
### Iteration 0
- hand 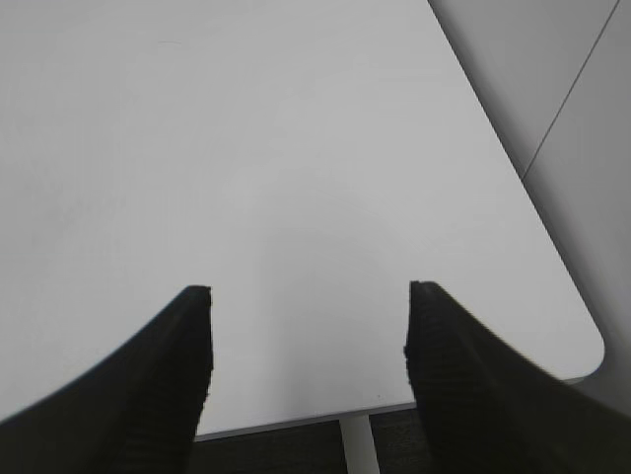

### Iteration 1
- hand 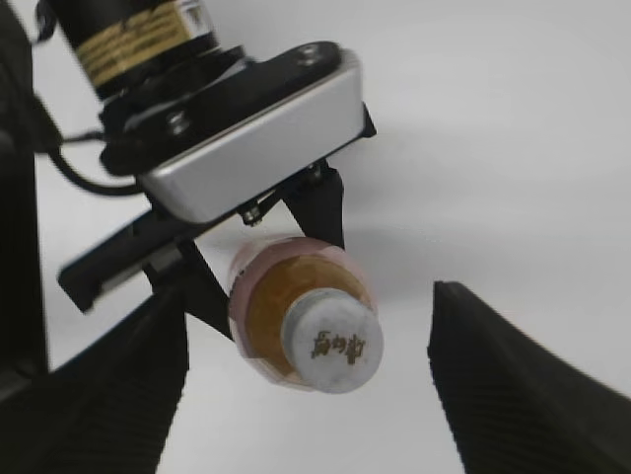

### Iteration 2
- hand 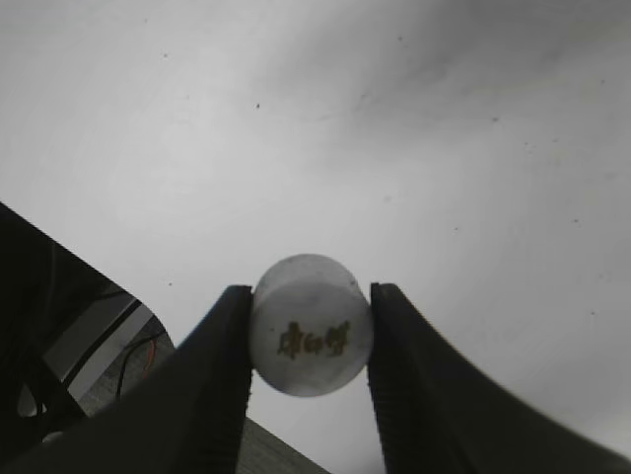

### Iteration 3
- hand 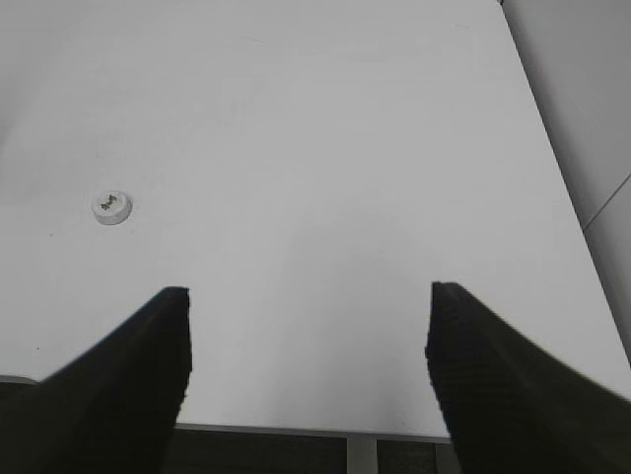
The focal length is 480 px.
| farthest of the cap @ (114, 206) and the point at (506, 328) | The cap @ (114, 206) |
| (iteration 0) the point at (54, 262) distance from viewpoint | 402 mm |
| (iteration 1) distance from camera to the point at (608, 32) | 412 mm |
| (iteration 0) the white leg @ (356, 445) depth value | 1172 mm |
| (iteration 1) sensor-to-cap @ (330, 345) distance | 149 mm |
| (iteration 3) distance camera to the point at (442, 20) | 650 mm |
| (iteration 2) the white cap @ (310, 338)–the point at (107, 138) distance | 145 mm |
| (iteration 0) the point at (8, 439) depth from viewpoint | 63 mm |
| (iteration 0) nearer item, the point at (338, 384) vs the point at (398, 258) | The point at (338, 384) |
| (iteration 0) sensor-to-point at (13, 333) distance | 365 mm |
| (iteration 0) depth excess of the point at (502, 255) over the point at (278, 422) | 83 mm |
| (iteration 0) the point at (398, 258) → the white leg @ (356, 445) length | 915 mm |
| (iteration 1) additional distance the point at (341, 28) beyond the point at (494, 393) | 292 mm |
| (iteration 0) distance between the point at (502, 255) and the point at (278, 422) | 231 mm |
